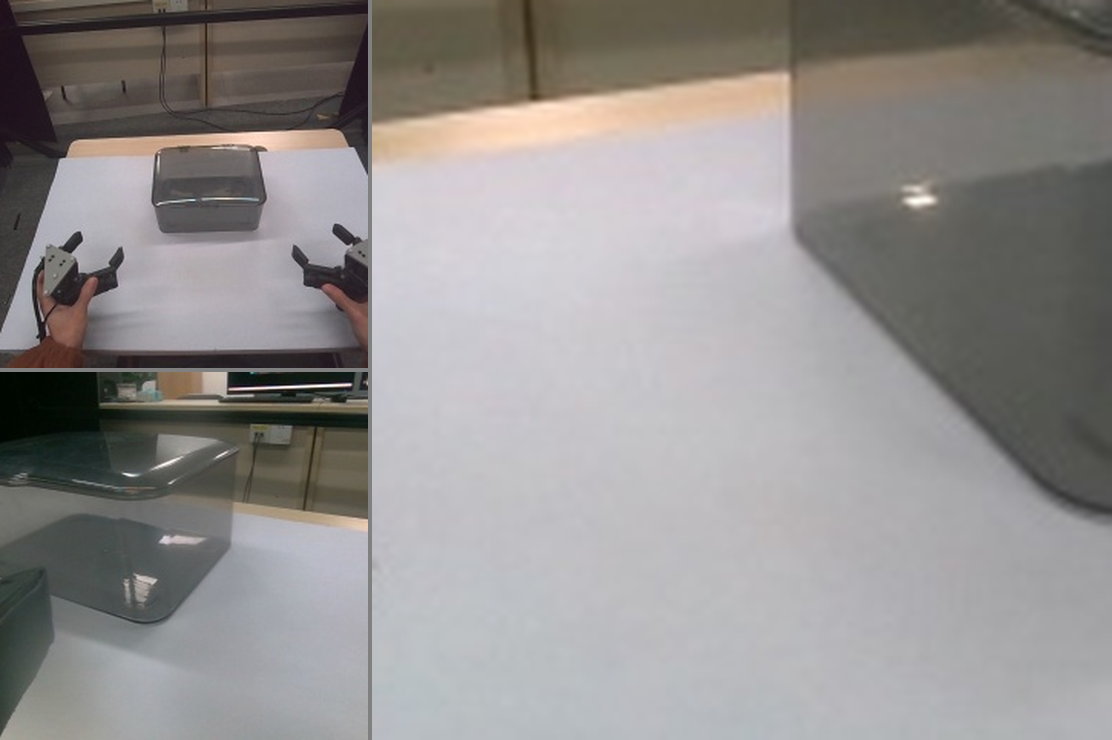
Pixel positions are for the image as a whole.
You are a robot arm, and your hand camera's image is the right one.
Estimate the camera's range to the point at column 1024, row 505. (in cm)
Seen from the camera, the point at column 1024, row 505 lies at a depth of 25.4 centimetres.
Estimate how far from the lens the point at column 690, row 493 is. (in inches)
The depth of the point at column 690, row 493 is 10.2 inches.
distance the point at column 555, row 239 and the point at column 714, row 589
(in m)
The distance separating the point at column 555, row 239 and the point at column 714, row 589 is roughly 0.154 metres.
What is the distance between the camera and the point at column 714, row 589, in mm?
Relative to the camera, the point at column 714, row 589 sits at a depth of 235 millimetres.
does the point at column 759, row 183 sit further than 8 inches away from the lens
yes
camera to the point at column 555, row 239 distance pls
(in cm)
The distance from the camera to the point at column 555, row 239 is 35.8 centimetres.
